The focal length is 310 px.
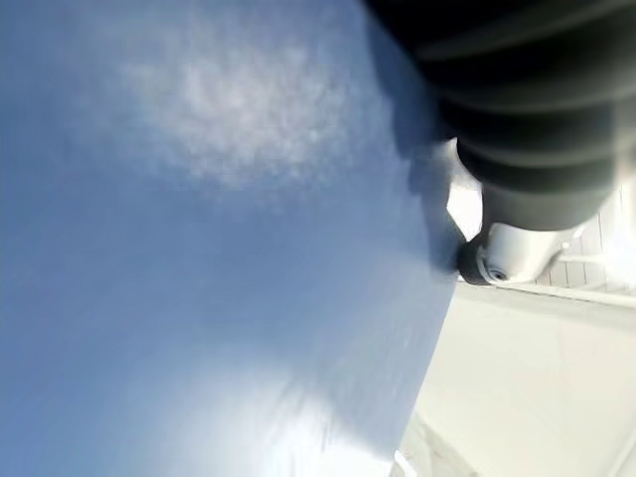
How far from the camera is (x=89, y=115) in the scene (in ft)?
0.120

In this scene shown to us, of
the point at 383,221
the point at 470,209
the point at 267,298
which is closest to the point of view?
the point at 267,298

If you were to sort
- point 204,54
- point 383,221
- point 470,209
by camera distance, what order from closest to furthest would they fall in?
point 204,54 < point 383,221 < point 470,209

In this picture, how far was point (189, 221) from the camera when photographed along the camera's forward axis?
0.048 metres

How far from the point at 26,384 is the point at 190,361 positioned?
2.2cm

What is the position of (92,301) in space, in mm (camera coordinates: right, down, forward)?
(-32, 6, 43)

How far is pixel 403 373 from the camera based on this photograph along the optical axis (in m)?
0.123

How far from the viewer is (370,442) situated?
0.399 feet

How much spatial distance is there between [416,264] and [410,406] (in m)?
0.076

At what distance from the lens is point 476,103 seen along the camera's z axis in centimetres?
5.9

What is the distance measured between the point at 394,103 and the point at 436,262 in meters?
0.060

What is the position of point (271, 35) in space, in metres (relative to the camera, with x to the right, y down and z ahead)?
(-0.008, -0.033, 0.048)

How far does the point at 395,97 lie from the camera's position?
0.070m

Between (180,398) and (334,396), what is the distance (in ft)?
0.158

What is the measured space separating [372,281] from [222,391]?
0.047m

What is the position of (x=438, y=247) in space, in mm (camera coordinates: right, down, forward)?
(39, -3, 109)

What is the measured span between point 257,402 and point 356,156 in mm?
60

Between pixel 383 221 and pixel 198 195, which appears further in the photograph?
pixel 383 221

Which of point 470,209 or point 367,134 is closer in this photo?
point 367,134

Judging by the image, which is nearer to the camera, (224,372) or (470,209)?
(224,372)

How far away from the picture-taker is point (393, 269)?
9.4 cm

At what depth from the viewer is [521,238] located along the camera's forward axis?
0.091m

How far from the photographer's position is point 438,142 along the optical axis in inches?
3.50
